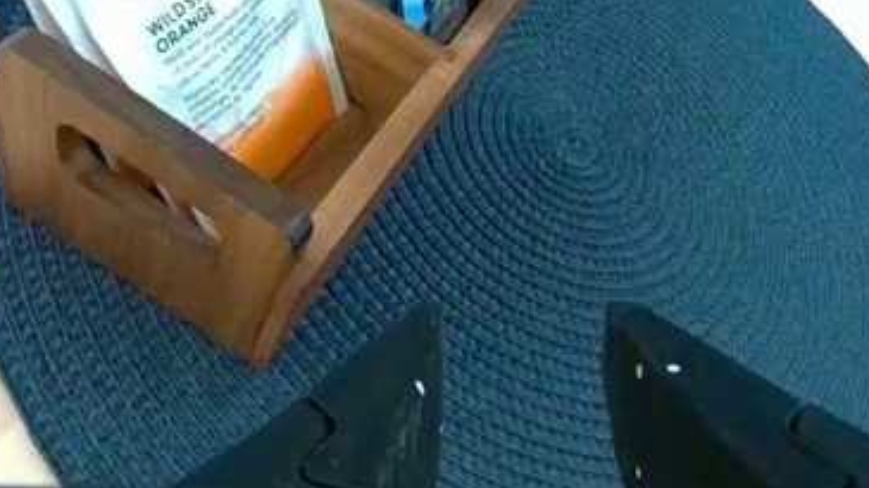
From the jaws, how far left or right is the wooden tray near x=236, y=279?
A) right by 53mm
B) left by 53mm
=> B
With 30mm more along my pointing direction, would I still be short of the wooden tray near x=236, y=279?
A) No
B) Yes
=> B
